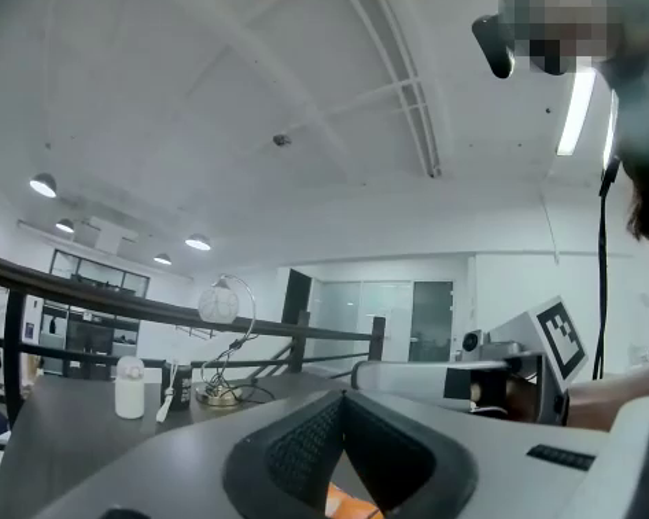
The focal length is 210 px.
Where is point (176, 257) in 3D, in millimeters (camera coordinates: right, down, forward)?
(-4250, -161, 5393)

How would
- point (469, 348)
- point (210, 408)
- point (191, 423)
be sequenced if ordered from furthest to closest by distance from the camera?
point (210, 408) → point (191, 423) → point (469, 348)

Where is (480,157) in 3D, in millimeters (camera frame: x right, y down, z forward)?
(2108, -1498, 2328)

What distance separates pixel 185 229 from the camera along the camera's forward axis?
16.428ft

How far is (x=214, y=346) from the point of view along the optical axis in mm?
2554

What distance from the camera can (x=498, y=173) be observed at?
234.2 centimetres

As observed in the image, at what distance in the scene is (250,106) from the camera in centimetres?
239.6

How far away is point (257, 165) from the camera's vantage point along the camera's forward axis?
342.0cm

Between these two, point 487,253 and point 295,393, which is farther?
point 487,253

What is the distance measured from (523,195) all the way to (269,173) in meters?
3.925

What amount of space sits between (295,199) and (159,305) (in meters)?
3.699

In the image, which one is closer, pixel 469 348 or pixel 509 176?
pixel 469 348

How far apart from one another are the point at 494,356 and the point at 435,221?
2.919 m

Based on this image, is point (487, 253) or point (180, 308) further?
point (487, 253)

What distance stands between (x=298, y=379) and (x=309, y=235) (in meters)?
3.040

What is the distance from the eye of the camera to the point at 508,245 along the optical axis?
197.4 cm

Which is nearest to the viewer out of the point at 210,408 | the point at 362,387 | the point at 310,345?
the point at 362,387

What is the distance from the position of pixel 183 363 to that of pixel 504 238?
305.5cm

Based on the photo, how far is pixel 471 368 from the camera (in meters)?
0.096

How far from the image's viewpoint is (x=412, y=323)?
3884mm

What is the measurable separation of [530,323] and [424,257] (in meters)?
2.838

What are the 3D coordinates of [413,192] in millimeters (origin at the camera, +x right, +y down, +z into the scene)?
(1325, -1039, 2950)

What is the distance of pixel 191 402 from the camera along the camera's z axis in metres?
0.460
